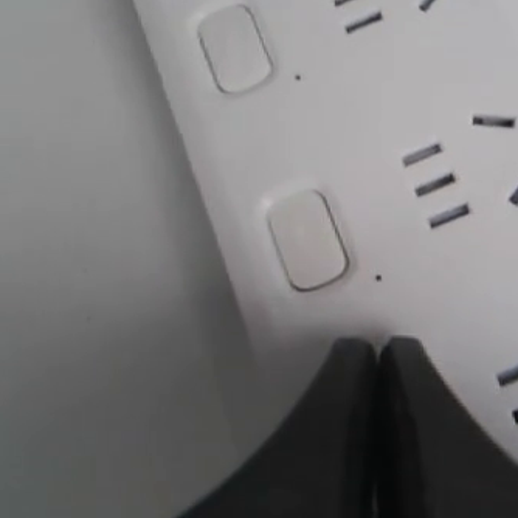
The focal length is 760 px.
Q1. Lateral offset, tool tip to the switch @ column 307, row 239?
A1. 1.1 cm to the left to line up with the switch @ column 307, row 239.

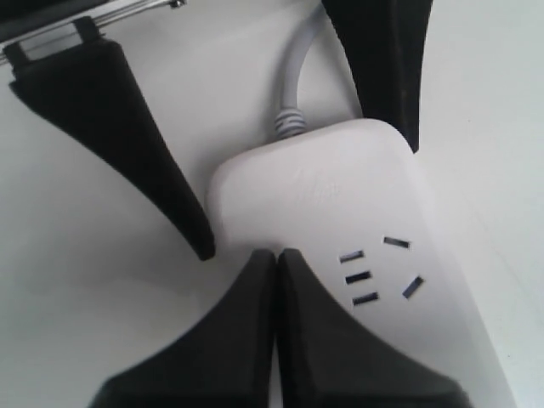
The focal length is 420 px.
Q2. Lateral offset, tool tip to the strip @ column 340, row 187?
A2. 1.9 cm to the right to line up with the strip @ column 340, row 187.

